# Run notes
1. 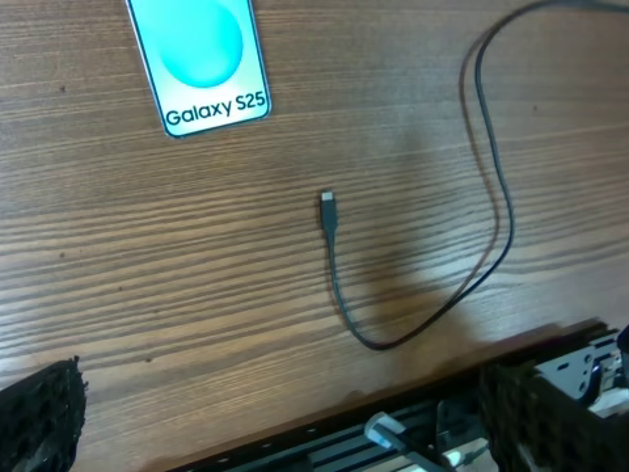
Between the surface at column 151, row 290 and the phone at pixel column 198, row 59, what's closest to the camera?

the phone at pixel column 198, row 59

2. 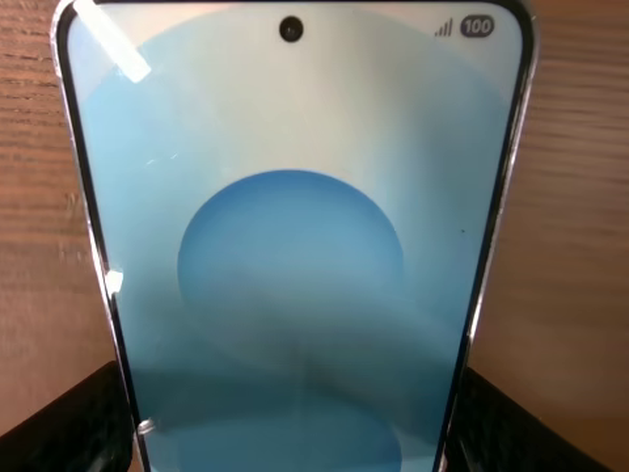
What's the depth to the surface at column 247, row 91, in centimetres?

6.4 centimeters

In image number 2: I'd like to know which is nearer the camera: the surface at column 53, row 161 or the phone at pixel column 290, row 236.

the phone at pixel column 290, row 236

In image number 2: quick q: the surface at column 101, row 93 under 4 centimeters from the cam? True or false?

false

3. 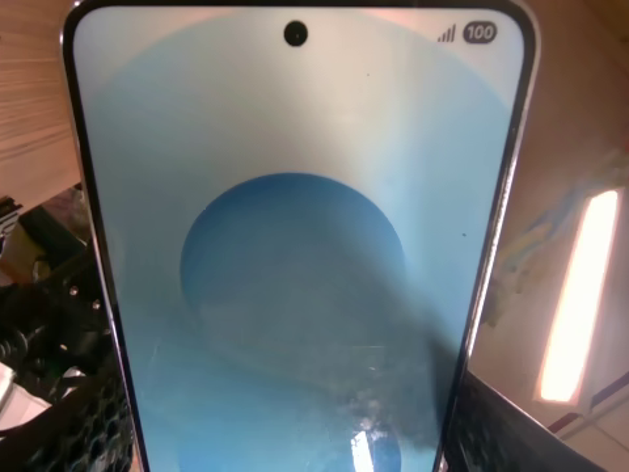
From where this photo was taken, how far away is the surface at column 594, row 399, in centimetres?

214.1 centimeters

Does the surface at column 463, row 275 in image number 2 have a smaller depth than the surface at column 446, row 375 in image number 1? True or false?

true

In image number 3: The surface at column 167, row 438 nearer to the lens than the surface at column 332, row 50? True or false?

false

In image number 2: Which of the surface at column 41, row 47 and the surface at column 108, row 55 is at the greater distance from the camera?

the surface at column 41, row 47

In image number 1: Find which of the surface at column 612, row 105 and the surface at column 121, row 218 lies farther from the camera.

the surface at column 612, row 105

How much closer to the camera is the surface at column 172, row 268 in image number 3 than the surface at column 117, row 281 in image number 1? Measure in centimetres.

20.4 centimeters

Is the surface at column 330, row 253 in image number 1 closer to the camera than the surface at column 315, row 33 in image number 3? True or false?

false

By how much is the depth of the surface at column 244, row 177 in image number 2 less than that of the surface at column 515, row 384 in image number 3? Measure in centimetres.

223.7 centimeters

